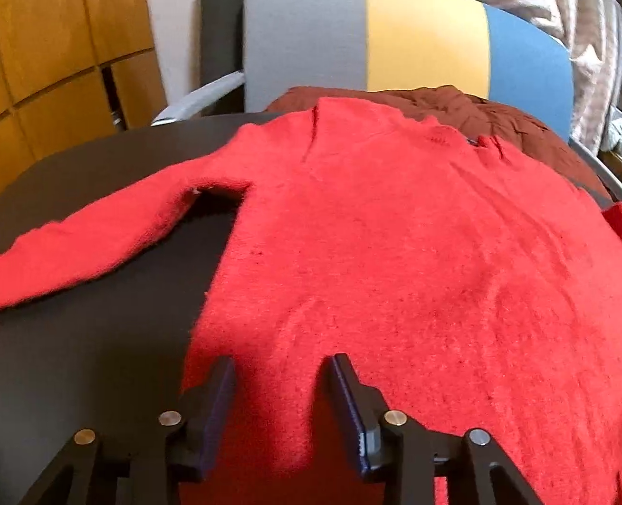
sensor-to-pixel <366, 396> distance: 0.089 metres
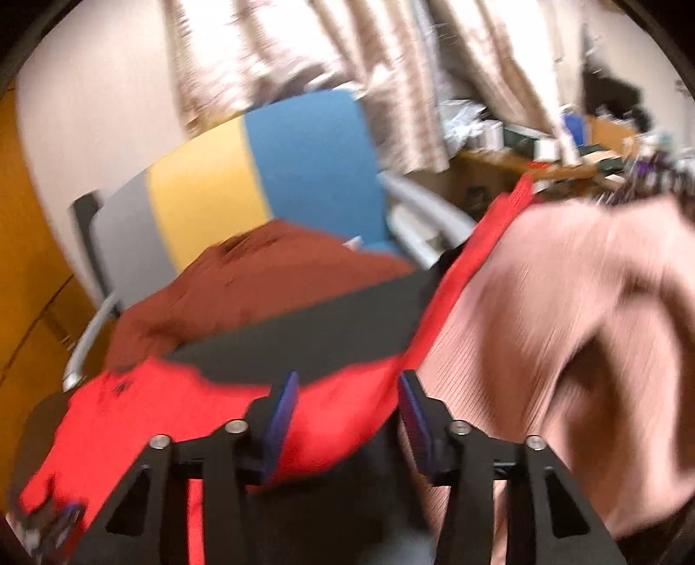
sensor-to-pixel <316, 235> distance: 0.551 metres
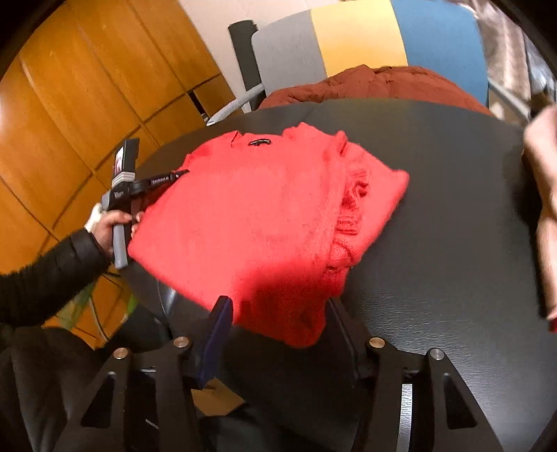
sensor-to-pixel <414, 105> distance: 0.298 metres
